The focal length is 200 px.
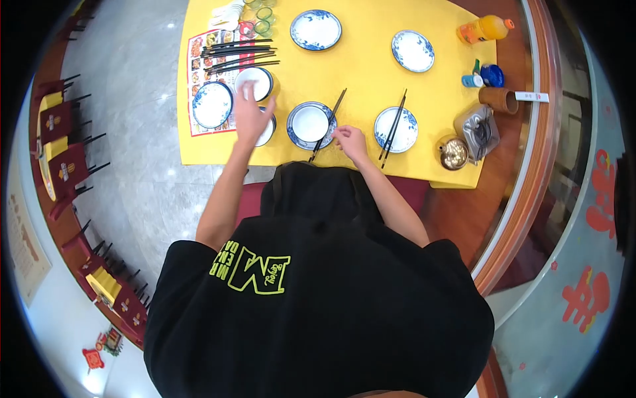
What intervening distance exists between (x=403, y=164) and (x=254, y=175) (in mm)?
1149

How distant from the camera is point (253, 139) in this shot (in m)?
0.433

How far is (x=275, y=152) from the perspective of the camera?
2.278 ft

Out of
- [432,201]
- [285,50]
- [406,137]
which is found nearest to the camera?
[285,50]

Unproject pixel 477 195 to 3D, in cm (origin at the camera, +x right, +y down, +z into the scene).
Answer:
(71.2, -4.0, 71.5)

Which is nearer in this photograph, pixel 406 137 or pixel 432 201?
pixel 406 137

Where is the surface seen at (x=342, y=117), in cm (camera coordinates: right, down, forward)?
(7.6, -28.9, 63.4)

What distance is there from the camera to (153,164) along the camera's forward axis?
1.565 m

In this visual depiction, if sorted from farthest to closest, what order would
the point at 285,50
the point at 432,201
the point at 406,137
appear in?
the point at 432,201, the point at 406,137, the point at 285,50

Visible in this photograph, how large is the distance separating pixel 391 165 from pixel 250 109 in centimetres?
50.9

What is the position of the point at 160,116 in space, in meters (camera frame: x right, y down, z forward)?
(-1.483, -0.821, 1.323)

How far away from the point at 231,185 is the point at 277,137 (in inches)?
13.07

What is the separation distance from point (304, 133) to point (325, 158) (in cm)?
12.2

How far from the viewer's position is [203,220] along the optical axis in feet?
1.213

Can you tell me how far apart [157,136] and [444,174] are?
7.390 feet

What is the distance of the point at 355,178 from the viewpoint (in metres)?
0.568

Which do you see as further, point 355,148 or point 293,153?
point 293,153

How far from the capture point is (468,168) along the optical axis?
693mm

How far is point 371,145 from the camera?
66.2 cm

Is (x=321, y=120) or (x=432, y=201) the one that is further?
(x=432, y=201)

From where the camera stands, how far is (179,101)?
593 mm

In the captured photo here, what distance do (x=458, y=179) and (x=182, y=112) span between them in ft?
3.869

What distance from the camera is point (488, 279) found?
22.86 inches
